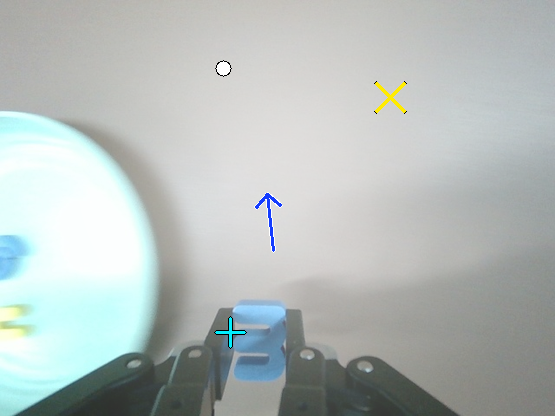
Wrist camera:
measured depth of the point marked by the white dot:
20.8 centimetres
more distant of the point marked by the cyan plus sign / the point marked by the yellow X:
the point marked by the yellow X
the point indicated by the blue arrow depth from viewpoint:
20.5 centimetres
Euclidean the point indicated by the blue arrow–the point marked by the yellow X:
9.2 centimetres
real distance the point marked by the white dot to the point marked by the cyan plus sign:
15.6 centimetres
